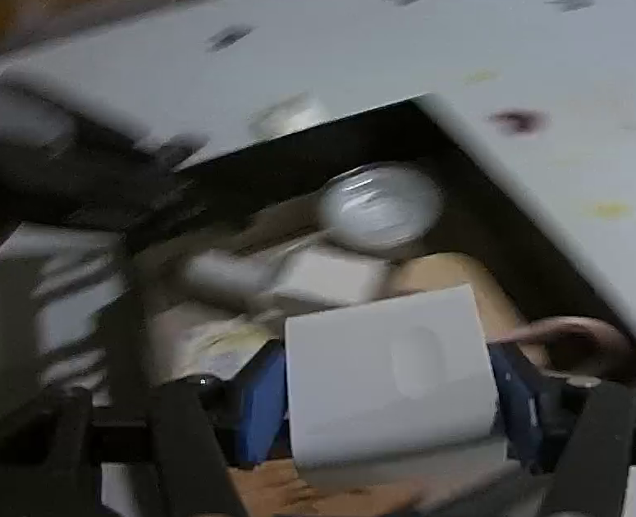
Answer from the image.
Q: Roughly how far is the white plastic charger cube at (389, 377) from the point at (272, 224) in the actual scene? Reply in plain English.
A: About 0.22 m apart.
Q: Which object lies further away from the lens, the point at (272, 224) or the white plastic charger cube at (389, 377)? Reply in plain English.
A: The point at (272, 224) is further away.
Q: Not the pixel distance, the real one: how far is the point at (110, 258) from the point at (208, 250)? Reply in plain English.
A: Approximately 0.07 m.
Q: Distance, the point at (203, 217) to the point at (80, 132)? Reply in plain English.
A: Roughly 0.08 m in a straight line.
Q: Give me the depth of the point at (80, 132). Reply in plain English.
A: 0.27 m or so.
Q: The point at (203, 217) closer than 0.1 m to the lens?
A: no
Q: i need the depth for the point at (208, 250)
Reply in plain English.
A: Maybe 0.32 m.
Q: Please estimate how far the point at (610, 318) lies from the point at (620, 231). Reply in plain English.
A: Around 0.13 m, point to point.
